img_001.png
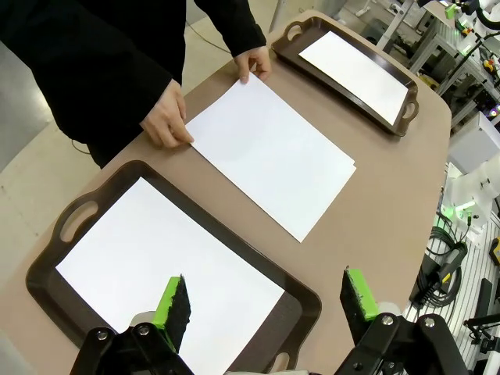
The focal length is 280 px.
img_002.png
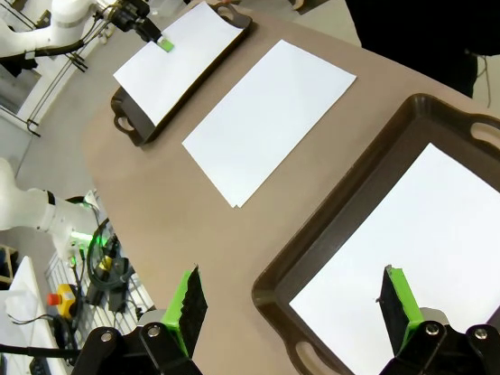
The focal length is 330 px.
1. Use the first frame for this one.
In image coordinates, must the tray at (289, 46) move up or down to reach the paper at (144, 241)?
down
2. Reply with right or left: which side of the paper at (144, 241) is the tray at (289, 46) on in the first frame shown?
right
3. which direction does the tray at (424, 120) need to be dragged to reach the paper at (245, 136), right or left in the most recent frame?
left
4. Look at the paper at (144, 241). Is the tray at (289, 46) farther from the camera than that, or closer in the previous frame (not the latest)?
farther
